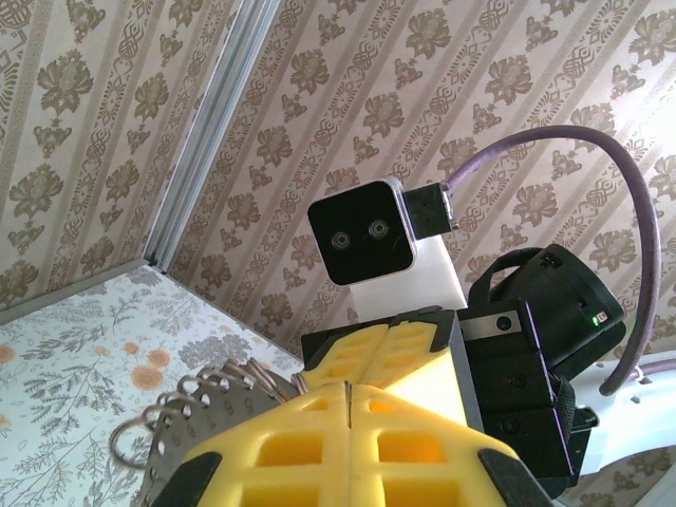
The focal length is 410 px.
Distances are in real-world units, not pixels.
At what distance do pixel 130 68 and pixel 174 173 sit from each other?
0.248 meters

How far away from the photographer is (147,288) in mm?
686

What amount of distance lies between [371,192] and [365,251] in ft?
0.087

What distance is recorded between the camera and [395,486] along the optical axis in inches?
2.32

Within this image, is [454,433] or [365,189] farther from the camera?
[365,189]

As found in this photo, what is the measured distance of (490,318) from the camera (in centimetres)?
17.4

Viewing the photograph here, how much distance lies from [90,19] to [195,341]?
1.434 feet

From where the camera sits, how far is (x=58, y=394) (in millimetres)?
454

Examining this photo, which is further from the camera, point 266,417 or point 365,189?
point 365,189

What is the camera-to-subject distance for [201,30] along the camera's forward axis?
1.918 ft

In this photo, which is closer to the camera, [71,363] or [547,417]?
[547,417]

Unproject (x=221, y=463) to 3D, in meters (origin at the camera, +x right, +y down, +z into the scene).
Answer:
(-0.018, 0.032, 0.062)

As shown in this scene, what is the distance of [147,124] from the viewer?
59.5cm

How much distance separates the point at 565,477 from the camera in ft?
0.484

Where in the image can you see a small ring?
(128, 443)

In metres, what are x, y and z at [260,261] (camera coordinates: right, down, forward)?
(-0.153, 0.014, 0.779)

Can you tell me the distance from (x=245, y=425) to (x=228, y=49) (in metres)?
0.711

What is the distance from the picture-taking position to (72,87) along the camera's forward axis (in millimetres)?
448
